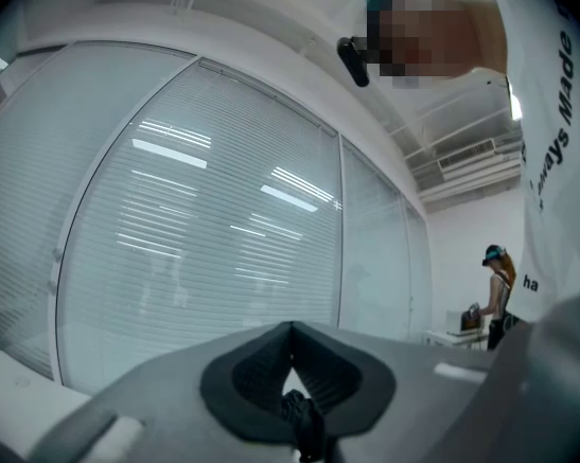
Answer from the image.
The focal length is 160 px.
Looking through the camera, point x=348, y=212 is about 108.5 centimetres away.
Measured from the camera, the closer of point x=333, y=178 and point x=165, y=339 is point x=165, y=339.
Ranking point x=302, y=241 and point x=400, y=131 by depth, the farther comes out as point x=400, y=131.
